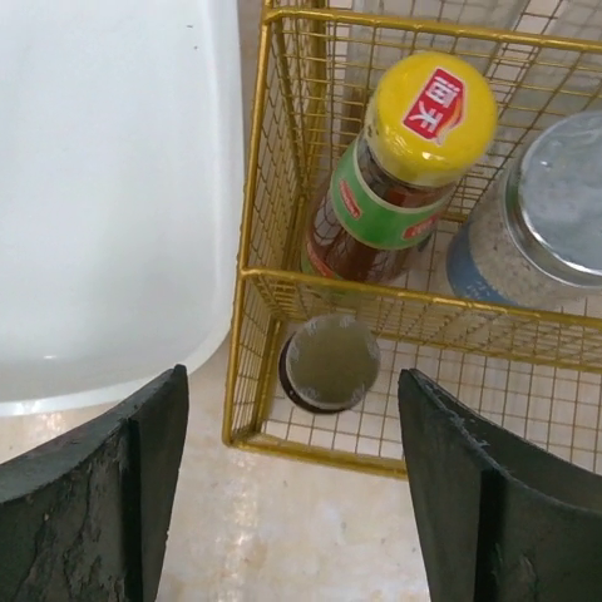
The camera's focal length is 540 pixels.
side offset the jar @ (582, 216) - Right: 92 mm.
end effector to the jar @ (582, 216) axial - 52 mm.
